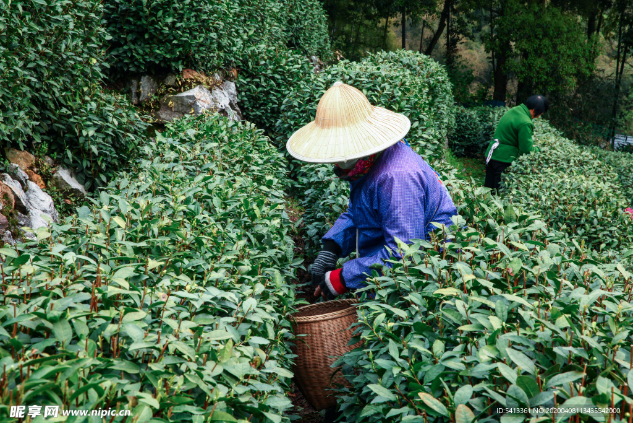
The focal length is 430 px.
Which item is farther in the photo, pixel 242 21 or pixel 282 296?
pixel 242 21

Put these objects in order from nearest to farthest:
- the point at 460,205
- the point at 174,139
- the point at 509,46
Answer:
1. the point at 460,205
2. the point at 174,139
3. the point at 509,46

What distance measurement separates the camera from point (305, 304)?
321 centimetres

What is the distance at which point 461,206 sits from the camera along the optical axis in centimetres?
282

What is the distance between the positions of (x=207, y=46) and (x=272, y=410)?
18.1ft

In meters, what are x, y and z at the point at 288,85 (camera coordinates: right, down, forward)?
(-0.45, -2.02, 6.96)

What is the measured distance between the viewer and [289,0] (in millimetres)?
9992

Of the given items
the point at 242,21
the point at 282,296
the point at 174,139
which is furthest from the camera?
the point at 242,21

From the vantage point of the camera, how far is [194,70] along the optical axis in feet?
19.9

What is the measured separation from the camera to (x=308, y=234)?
12.0ft

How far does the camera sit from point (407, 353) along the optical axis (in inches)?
60.7

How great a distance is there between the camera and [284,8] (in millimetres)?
9680

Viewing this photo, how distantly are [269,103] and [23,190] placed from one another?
399cm

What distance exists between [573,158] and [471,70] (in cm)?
1863

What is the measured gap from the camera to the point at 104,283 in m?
1.55

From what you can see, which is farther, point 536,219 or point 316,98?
point 316,98

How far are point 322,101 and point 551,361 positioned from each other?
1.85m

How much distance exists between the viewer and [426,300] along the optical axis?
5.65 ft

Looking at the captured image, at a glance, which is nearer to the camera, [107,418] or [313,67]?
[107,418]

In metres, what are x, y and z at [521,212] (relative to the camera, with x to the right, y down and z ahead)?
(1.26, 0.00, 2.67)

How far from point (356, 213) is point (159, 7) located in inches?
173

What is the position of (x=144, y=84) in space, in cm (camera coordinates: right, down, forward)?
(-232, -171, 584)

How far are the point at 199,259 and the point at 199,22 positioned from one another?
4847 mm
